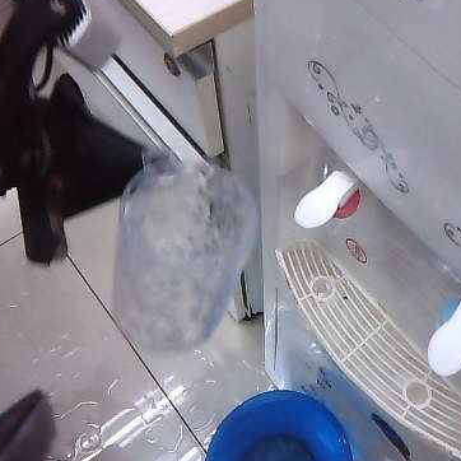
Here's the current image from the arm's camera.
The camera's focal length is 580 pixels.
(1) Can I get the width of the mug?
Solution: ~7.2 centimetres
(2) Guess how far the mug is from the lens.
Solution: ~31.1 centimetres
